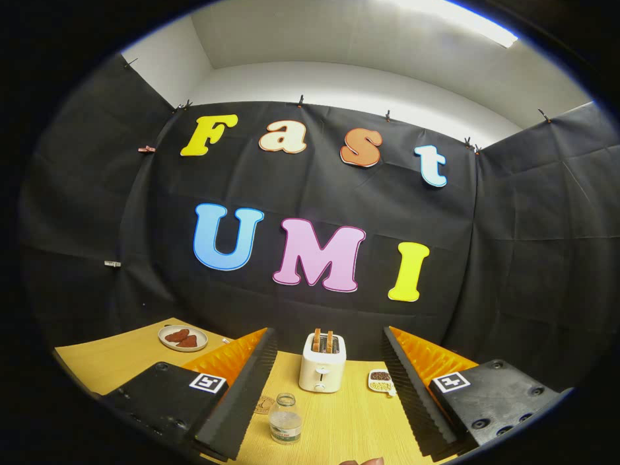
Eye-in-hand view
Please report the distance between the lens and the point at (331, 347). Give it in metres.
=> about 0.539 metres
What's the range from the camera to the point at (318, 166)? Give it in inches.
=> about 36.6 inches
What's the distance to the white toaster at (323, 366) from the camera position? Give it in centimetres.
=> about 46.4 centimetres
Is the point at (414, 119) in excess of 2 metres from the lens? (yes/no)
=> no
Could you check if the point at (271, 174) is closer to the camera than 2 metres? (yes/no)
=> yes
